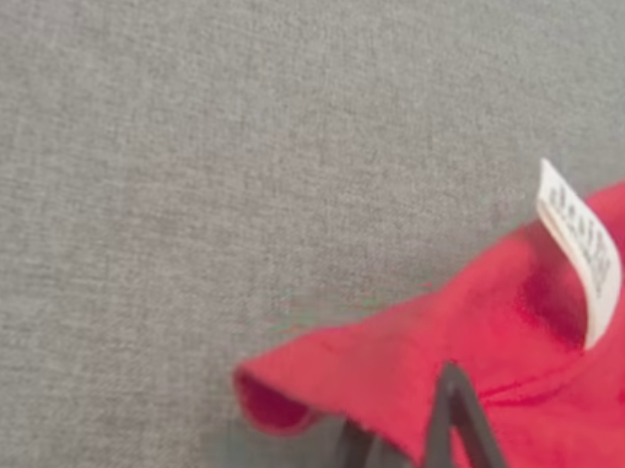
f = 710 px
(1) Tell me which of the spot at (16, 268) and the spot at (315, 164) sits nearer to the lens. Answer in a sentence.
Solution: In the depth comparison of the spot at (16, 268) and the spot at (315, 164), the closer one is the spot at (16, 268).
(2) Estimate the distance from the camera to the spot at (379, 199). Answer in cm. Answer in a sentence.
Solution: In this image, the depth of the spot at (379, 199) is roughly 18.5 centimetres.
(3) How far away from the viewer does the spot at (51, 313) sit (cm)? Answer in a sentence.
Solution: The range from the camera to the spot at (51, 313) is 14.5 centimetres.
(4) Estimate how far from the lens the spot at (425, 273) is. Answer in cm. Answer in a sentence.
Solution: The spot at (425, 273) lies at roughly 17.9 centimetres from the camera.
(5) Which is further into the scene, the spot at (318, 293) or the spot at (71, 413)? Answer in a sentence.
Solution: Of the spot at (318, 293) and the spot at (71, 413), the camera is farther from the spot at (318, 293).
